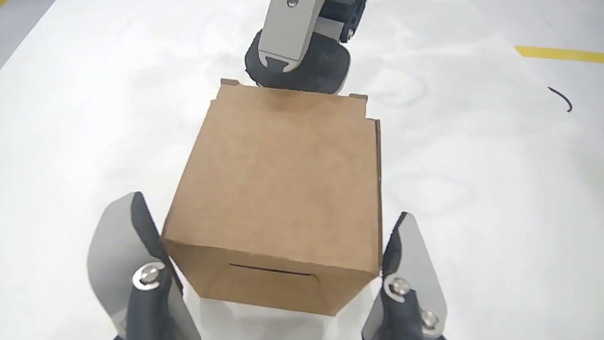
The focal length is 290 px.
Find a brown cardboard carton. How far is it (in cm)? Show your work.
Location: (274, 218)
Opposite edges: (179, 185), (380, 209)
Span in pixels = √((380 - 179)² + (209 - 185)²) = 202 px
Real span ≈ 7.8 cm
Depth = focal length × real span / span in pixels = 290 × 7.8 / 202 = 11.2 cm
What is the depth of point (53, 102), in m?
0.254
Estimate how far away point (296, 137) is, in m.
0.127
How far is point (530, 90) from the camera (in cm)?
28.8
